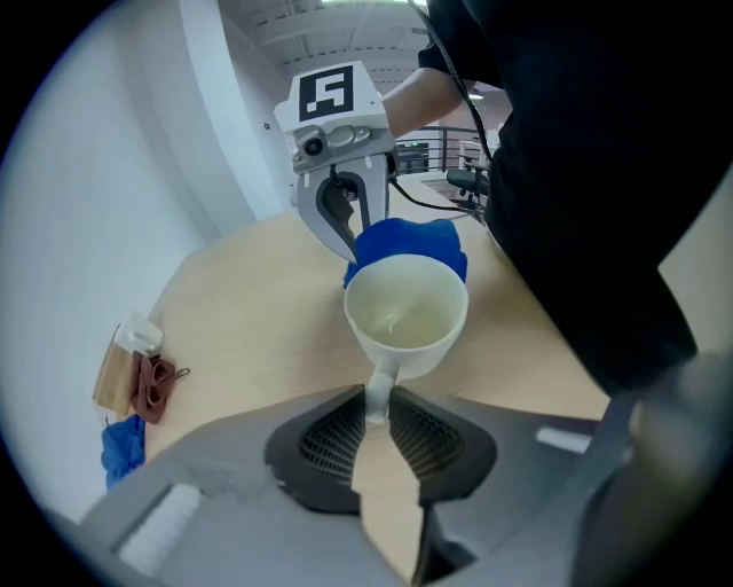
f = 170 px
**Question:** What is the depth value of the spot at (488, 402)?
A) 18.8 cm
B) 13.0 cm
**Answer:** B

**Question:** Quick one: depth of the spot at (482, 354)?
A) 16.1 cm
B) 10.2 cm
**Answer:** A

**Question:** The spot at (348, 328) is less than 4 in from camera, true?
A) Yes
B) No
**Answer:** B

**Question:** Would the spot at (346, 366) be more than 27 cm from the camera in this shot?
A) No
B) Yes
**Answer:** A

